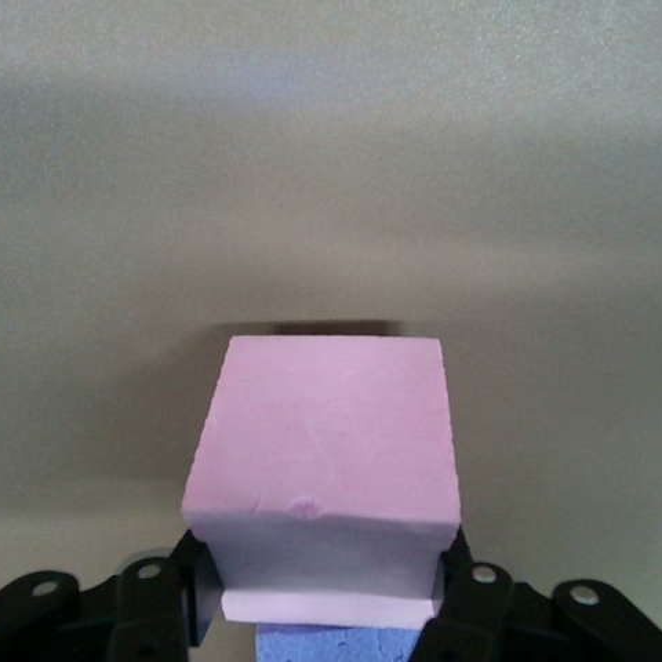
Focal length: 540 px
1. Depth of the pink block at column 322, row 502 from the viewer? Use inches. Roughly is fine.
5 inches
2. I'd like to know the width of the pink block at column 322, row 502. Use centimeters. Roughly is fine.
6 centimeters
